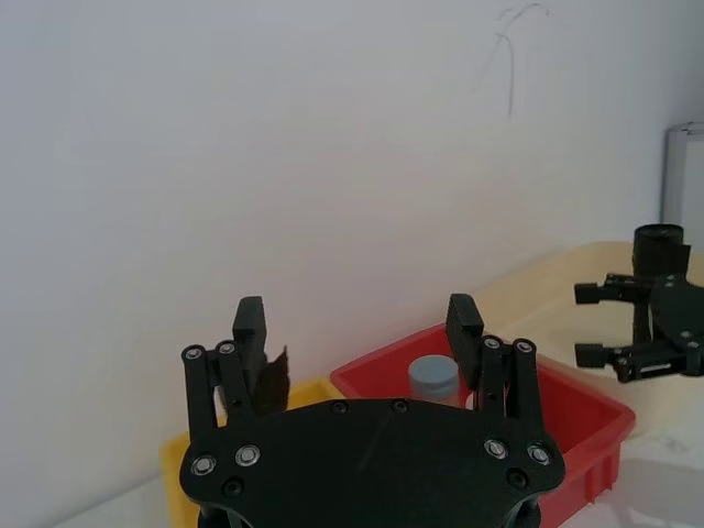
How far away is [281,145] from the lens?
474mm

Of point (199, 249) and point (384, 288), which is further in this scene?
point (384, 288)

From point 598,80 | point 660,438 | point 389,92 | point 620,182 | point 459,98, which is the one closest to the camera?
point 660,438

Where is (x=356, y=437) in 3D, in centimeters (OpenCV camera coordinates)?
(0.1, 4.1, 10.5)

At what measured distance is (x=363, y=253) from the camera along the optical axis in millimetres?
556

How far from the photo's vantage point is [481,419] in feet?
0.359

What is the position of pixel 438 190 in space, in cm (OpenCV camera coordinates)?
(11.8, -10.8, 60.1)

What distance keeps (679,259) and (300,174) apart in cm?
39.3

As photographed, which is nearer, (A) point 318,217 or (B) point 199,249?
(B) point 199,249

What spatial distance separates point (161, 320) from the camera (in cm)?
44.8

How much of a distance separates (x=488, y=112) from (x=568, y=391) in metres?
0.404

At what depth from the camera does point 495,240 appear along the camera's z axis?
2.231 feet

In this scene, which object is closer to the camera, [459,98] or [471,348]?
[471,348]

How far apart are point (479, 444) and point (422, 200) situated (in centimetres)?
51.0

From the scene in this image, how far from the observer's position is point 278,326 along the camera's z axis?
515 mm

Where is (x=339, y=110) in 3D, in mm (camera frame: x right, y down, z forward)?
(-15, -183, 501)

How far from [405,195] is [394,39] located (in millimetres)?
189

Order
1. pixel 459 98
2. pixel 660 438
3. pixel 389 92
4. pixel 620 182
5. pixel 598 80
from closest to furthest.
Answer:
pixel 660 438 < pixel 389 92 < pixel 459 98 < pixel 598 80 < pixel 620 182

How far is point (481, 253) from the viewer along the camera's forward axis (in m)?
0.669

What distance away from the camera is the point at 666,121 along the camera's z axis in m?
0.881

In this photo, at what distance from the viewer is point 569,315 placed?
65.4 cm

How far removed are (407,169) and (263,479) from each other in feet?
1.679
